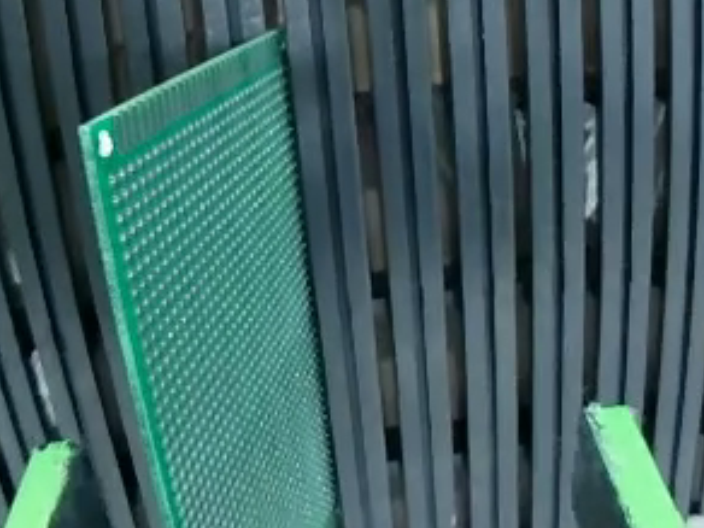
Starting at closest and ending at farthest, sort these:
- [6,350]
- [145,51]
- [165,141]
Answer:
[165,141]
[145,51]
[6,350]

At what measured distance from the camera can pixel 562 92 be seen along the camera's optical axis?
6.68 inches

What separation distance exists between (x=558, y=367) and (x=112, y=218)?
12.5cm

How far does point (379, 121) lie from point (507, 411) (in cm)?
7.5

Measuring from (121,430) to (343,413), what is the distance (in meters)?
0.05

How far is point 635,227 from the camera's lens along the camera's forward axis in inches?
7.19

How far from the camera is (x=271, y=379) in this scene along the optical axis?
0.531 ft

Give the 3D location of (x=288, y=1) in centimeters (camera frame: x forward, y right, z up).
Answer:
(16.0, -1.2, 5.0)

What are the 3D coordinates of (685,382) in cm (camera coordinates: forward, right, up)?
(19.9, 8.0, -2.9)

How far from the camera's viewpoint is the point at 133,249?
0.356 feet

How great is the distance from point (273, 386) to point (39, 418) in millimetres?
65

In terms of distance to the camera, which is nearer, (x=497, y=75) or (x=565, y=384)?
(x=497, y=75)

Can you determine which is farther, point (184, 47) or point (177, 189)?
point (184, 47)

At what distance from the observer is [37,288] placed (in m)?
0.18

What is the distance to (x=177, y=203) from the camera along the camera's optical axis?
0.12 meters

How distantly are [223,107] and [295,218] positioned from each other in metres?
0.04

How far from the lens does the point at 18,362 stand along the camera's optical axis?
0.19 m

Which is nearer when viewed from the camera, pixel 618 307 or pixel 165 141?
pixel 165 141

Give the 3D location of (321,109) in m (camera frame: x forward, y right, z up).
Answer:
(0.171, -0.006, 0.031)

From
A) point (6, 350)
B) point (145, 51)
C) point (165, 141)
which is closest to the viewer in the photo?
point (165, 141)

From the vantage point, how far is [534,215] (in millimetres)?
181

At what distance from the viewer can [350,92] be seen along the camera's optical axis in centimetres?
16.8
